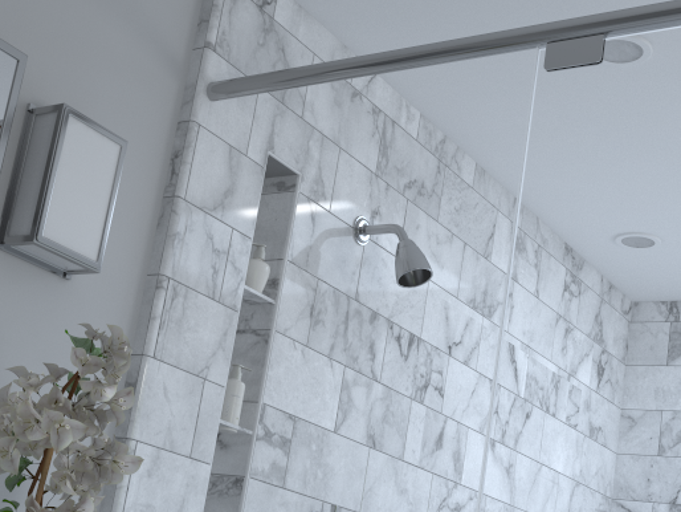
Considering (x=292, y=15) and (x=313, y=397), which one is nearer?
(x=292, y=15)

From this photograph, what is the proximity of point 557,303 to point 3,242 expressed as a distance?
16.1 feet

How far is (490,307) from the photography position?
6.29 meters

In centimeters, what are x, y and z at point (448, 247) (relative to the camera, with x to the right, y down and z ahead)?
(58, -4, 638)

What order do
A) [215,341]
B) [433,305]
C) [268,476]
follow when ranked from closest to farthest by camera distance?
[268,476], [215,341], [433,305]

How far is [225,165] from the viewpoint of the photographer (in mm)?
6424

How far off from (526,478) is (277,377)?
135cm

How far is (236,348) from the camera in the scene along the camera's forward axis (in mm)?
5877

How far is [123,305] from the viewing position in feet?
7.29

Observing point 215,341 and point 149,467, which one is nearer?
point 149,467

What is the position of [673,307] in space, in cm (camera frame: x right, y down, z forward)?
(190, 30, 682)

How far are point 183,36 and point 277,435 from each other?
331 cm

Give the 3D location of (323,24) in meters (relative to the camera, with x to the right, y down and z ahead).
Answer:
(-0.04, -0.53, 2.75)

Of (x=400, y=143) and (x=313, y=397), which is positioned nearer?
(x=313, y=397)

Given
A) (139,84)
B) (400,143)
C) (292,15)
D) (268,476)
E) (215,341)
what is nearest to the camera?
(139,84)

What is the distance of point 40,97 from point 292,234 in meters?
4.12

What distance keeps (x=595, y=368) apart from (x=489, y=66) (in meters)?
1.75

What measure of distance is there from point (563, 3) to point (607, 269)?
4.48 metres

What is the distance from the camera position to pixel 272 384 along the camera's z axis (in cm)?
563

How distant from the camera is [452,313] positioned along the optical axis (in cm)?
616

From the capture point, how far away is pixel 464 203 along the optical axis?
657 centimetres

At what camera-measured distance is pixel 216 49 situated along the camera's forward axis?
2428 millimetres

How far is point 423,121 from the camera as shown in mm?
6754
